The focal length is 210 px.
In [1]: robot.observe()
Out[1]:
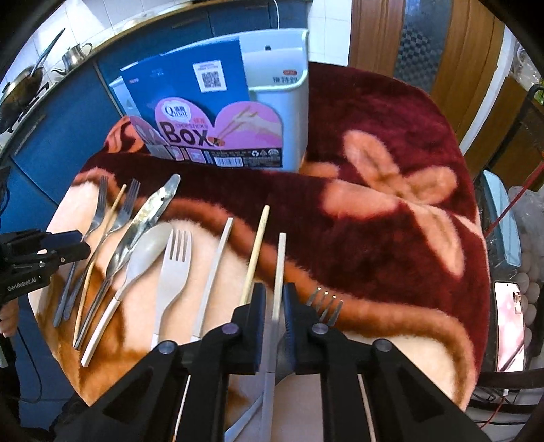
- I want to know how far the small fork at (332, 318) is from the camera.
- The depth is 11.8 centimeters.
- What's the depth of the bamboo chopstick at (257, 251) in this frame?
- I'd estimate 14.0 centimeters.
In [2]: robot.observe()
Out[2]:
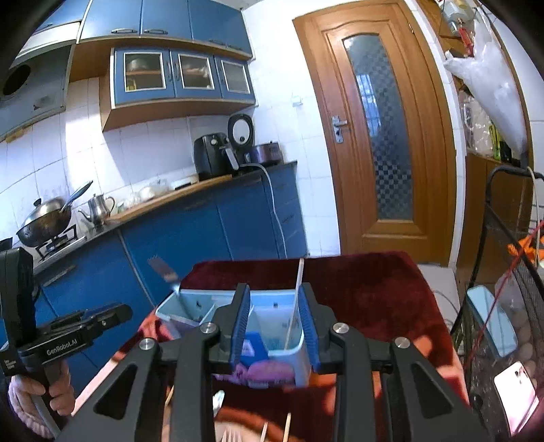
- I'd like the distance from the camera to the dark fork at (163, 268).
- The camera is 26.5 centimeters from the dark fork at (163, 268).
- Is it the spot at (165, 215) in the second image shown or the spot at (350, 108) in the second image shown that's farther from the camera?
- The spot at (350, 108) in the second image shown, by depth.
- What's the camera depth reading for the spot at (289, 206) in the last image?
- 146.6 centimeters.
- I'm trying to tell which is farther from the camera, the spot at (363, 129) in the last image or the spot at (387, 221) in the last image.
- My answer is the spot at (387, 221) in the last image.
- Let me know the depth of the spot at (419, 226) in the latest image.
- That's 112.5 centimeters.
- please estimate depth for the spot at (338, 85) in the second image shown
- Estimated at 102.1 centimeters.
